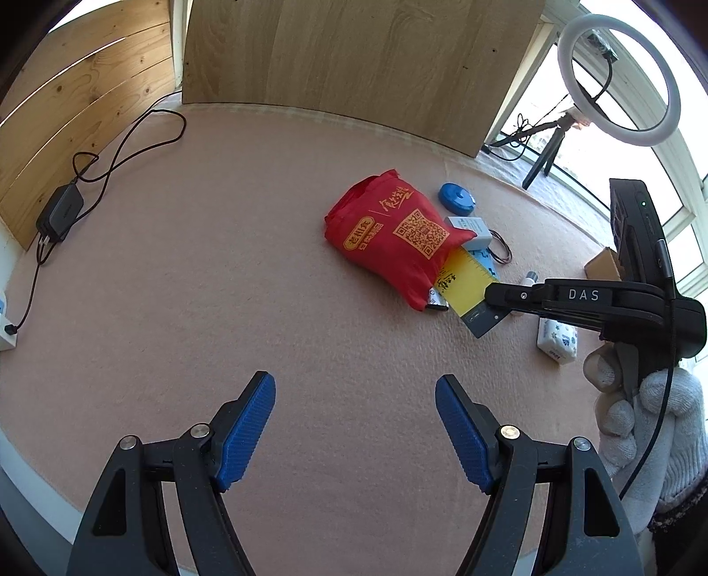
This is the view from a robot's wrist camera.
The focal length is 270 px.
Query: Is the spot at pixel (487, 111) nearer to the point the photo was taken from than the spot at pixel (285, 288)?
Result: No.
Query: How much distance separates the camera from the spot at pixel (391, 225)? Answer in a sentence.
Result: In camera coordinates, the spot at pixel (391, 225) has a depth of 0.209 meters.
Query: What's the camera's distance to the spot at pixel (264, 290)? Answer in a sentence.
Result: The spot at pixel (264, 290) lies at roughly 0.210 meters from the camera.
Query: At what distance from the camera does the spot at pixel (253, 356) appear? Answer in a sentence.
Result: The camera sees the spot at pixel (253, 356) at a depth of 0.185 meters.
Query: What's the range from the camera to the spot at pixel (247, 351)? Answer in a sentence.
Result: Looking through the camera, the spot at pixel (247, 351) is about 0.185 meters away.
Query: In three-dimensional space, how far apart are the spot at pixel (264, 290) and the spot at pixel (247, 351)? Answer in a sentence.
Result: The actual distance between the spot at pixel (264, 290) and the spot at pixel (247, 351) is close to 0.052 meters.
